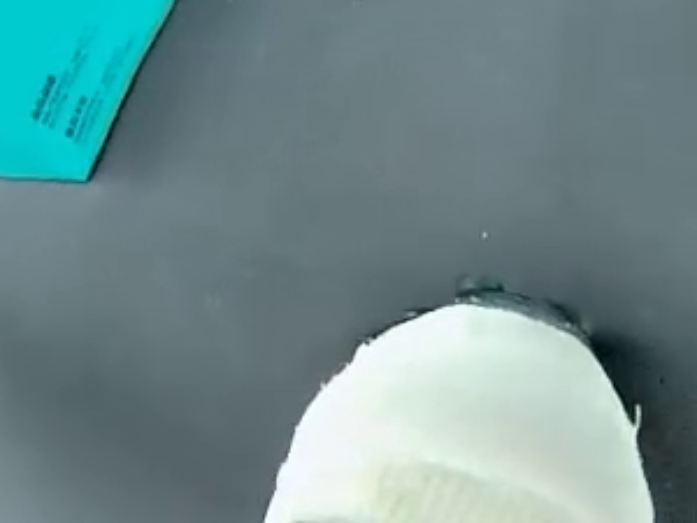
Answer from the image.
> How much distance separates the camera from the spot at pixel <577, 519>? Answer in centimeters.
Somewhere near 6.8 centimeters.
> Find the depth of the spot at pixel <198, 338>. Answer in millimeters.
That's 179 millimeters.
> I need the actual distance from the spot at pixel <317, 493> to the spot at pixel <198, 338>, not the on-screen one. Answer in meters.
Roughly 0.112 meters in a straight line.
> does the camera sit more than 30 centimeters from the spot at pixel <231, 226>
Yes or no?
no
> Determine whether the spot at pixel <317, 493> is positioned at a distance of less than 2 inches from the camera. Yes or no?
no
